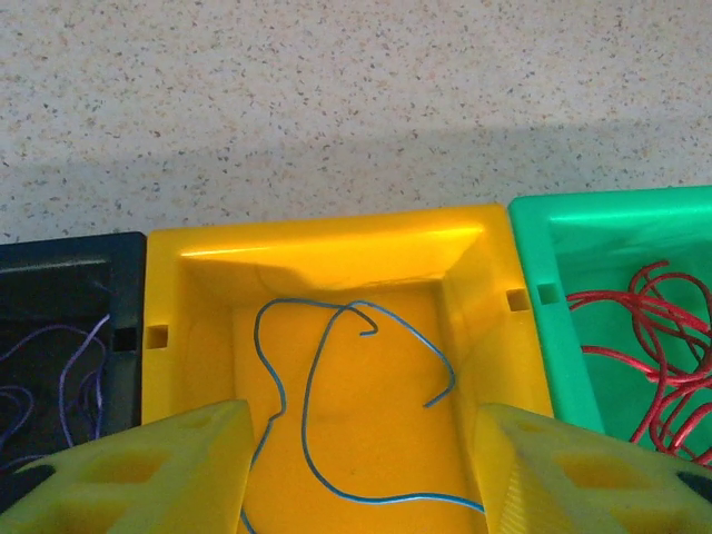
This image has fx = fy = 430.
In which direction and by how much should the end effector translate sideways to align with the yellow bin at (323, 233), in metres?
left by 0.013
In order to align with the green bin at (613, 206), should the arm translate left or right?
right
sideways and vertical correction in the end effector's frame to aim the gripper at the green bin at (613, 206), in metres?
right by 0.087, then up by 0.024
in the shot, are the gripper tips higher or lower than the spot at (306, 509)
higher
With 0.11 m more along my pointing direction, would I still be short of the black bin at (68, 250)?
no
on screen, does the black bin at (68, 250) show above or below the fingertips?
above
